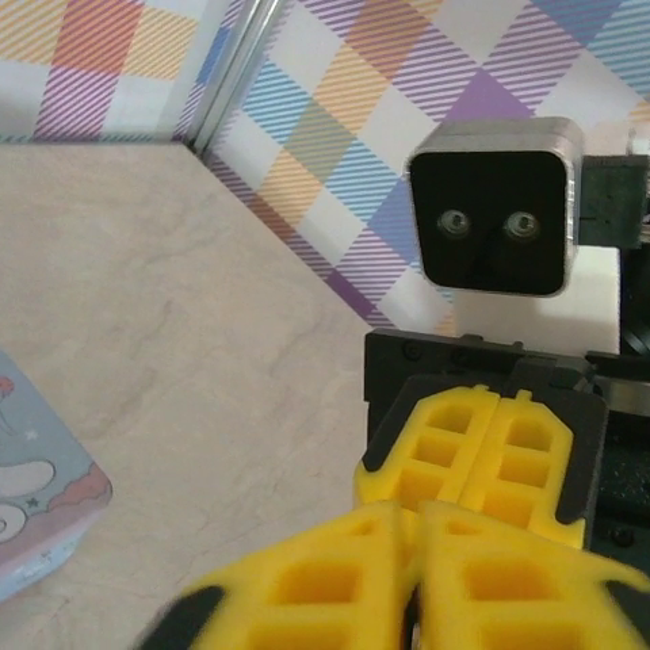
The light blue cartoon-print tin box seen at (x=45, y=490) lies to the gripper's left.
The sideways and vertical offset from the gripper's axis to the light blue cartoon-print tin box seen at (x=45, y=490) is 0.196 m left and 0.133 m down.
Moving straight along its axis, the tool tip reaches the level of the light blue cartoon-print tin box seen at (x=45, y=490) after 0.150 m.
